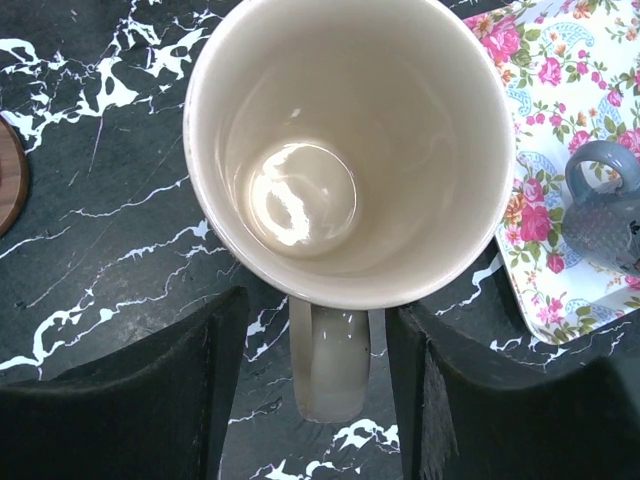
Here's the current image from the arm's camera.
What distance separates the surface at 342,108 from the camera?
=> 0.159m
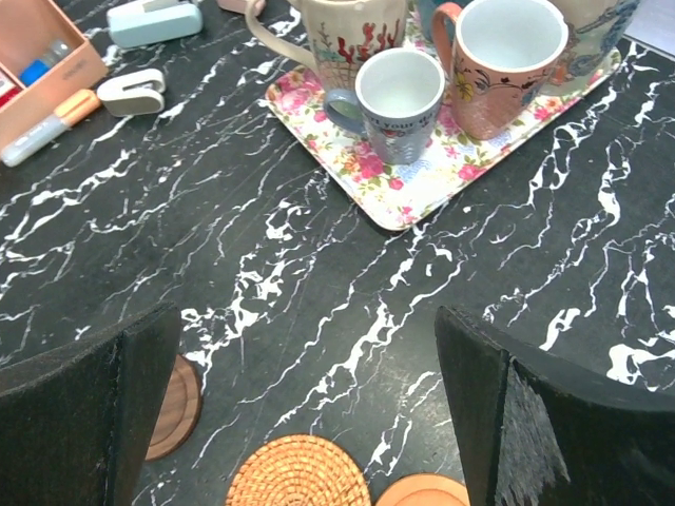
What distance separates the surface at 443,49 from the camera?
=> 0.421m
